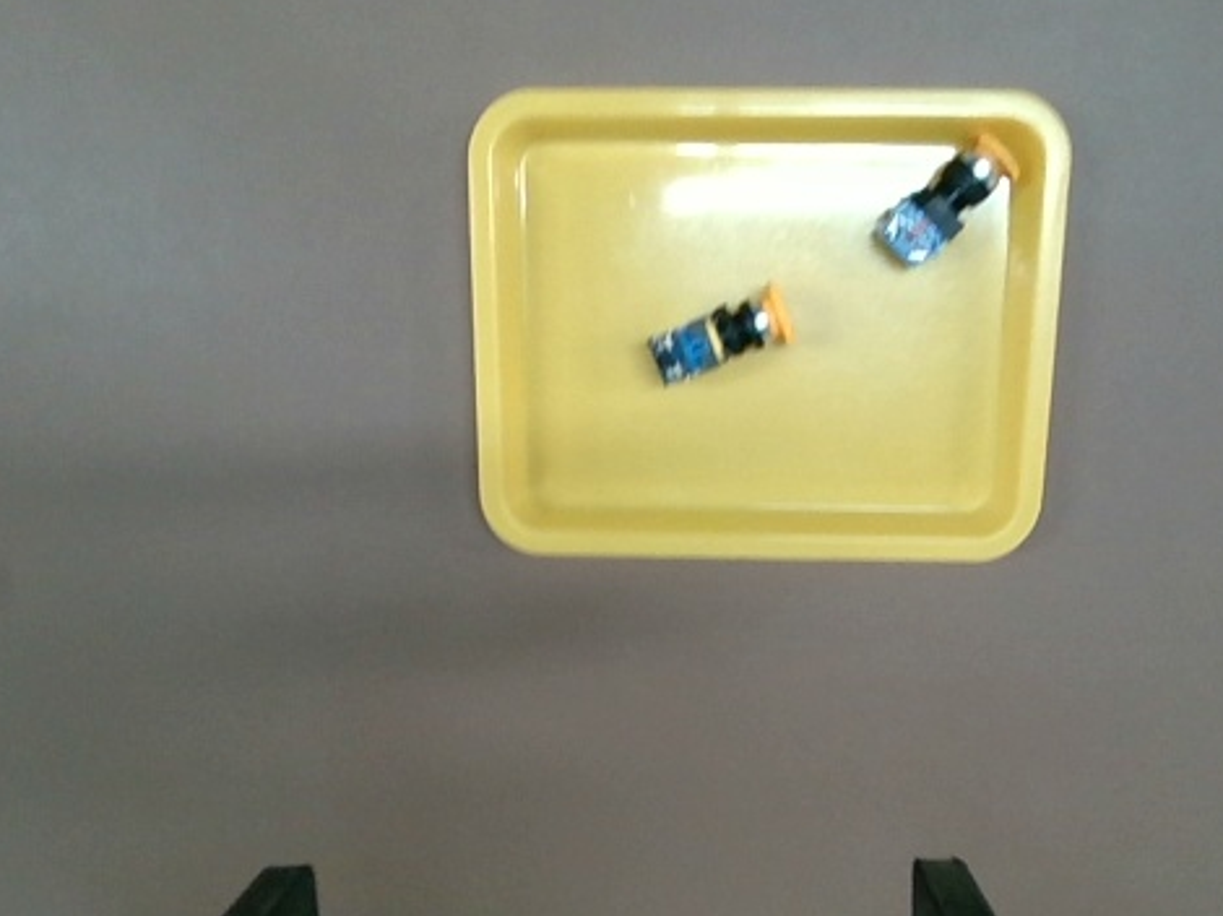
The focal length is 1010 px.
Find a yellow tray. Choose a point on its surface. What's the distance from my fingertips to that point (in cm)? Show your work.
Where the fingertips would meet: pixel (616, 880), depth: about 16.4 cm
Yellow tray: pixel (633, 209), depth: about 59.0 cm
Ahead = object depth - fingertip depth = 59.0 - 16.4 = 42.6 cm
Right of the fingertips: about -1.8 cm
Down from the fingertips: about -23.8 cm
Total distance = sqrt(ahead^2 + right^2 + down^2) = sqrt(42.6^2 + (-1.8)^2 + (-23.8)^2) = 48.8 cm
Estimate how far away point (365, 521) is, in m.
0.64
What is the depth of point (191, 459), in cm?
63.6
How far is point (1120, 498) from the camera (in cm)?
61.2
